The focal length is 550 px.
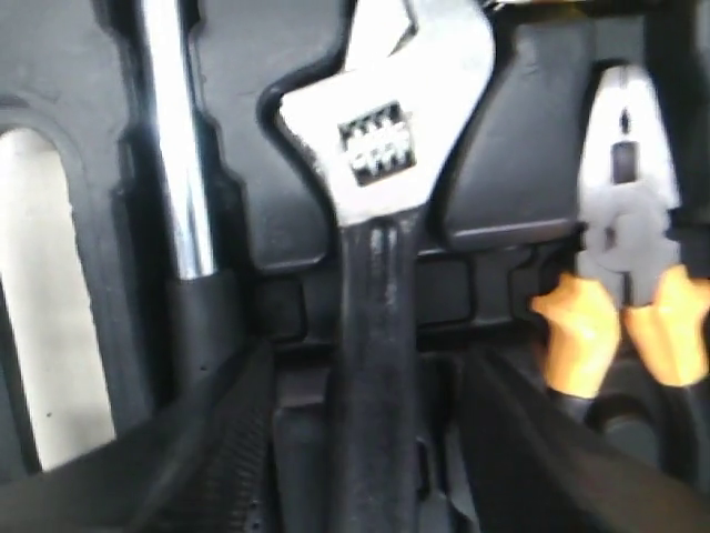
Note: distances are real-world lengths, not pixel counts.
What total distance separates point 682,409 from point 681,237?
0.050 metres

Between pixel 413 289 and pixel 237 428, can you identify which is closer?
pixel 237 428

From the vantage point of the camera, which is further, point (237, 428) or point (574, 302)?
point (574, 302)

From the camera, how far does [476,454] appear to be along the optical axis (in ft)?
0.336

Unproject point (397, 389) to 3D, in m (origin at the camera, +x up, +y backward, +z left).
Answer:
(-0.037, -0.141, -0.011)

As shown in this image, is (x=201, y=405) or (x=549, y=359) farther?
(x=549, y=359)

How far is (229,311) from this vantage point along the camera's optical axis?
146 millimetres

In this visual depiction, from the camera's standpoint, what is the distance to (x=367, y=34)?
130 millimetres

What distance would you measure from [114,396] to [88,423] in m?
0.037

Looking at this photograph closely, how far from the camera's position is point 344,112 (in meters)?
0.132

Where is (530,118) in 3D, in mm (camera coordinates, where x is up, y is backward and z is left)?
(31, -133, -43)

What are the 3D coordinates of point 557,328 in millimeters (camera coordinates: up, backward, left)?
(-23, -153, -57)

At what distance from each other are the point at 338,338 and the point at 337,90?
0.063 meters

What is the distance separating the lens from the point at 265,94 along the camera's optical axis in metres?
0.132

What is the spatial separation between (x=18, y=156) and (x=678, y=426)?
0.669 feet

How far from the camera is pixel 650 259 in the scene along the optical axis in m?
0.146

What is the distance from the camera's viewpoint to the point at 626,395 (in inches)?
6.39

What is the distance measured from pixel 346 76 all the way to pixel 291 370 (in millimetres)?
79

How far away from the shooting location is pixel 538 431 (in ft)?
0.266

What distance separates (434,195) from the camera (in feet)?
0.464

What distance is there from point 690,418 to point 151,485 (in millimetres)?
153
